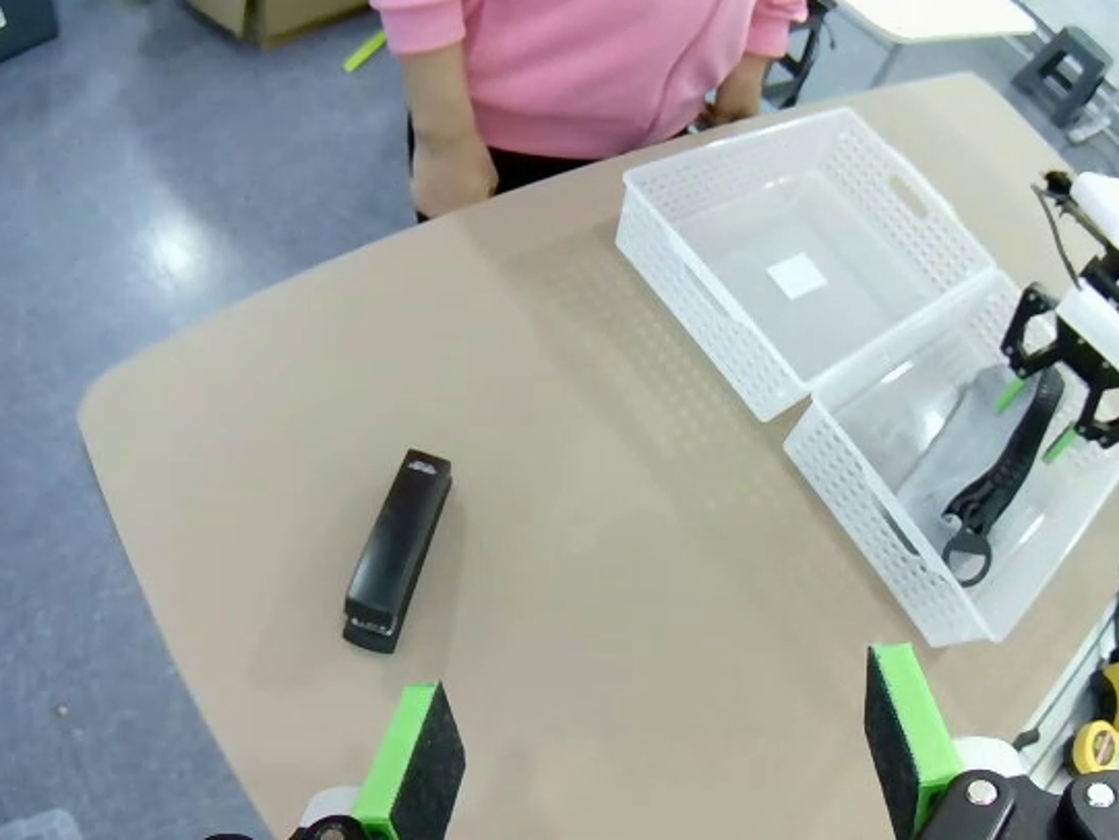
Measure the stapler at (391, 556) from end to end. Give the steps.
Actual size: about 12.0 cm
Opposite edges: (361, 645), (428, 454)
Apparent size = sqrt((428 - 361)^2 + (645 - 454)^2) = 202 px
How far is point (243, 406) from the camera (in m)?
0.466
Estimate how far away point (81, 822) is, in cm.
99.3
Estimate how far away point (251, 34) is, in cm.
179.0
